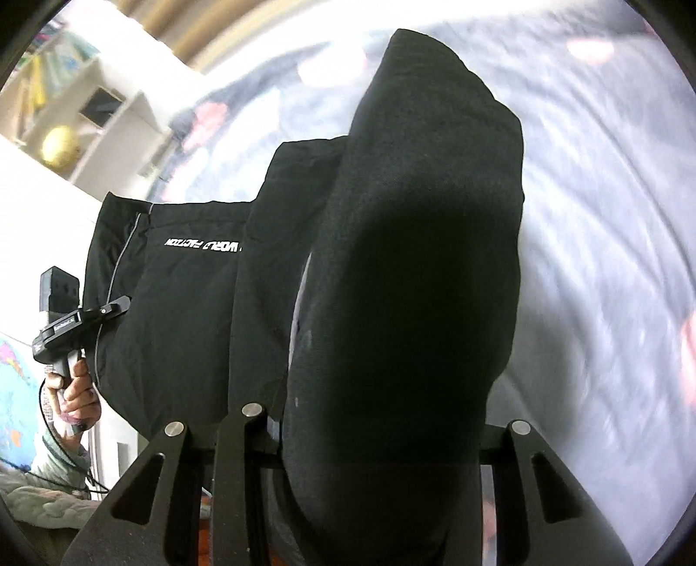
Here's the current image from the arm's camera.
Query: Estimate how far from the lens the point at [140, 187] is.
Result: ~82 cm
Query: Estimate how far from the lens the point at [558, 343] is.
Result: ~15 cm
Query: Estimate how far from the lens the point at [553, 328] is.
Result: ~15 cm
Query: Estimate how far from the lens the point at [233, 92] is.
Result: ~61 cm
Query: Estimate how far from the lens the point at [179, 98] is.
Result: ~67 cm
